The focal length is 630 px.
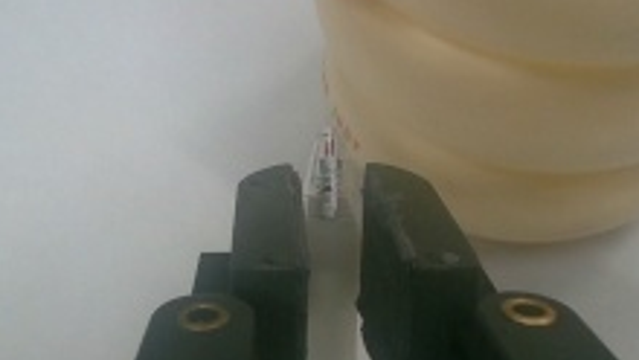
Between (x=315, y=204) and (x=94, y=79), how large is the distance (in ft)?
0.433

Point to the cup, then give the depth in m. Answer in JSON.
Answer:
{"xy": [573, 65], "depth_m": 0.108}

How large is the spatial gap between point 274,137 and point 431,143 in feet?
0.205

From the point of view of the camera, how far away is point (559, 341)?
7.0cm

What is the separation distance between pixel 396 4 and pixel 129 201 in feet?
0.332

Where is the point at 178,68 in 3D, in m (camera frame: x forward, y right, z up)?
(0.206, -0.046, 0.036)

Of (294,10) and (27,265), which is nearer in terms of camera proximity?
(27,265)

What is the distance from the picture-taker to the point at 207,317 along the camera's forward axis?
0.245ft

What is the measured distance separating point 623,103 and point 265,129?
0.104m

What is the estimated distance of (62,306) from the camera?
165mm

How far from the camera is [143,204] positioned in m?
0.180

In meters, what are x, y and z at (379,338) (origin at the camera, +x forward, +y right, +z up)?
(0.092, 0.009, -0.023)

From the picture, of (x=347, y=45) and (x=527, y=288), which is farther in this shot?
(x=527, y=288)

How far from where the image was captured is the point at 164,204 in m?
0.180

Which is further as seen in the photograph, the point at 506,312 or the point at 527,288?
the point at 527,288

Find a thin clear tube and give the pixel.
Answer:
[329,312]

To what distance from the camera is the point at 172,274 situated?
16.8cm

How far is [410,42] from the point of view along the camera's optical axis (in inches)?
4.78

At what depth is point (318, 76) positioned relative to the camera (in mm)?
201
